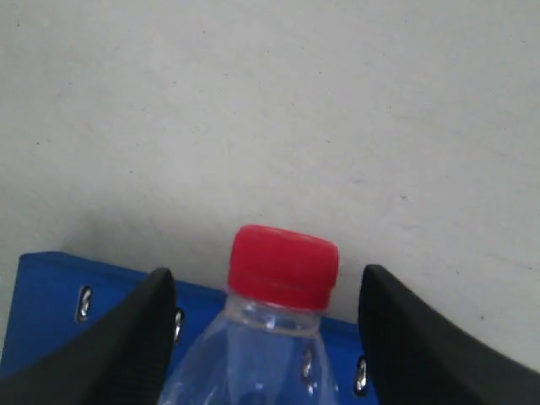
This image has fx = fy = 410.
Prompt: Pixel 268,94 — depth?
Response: 0.19 meters

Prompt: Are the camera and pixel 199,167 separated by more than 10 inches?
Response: no

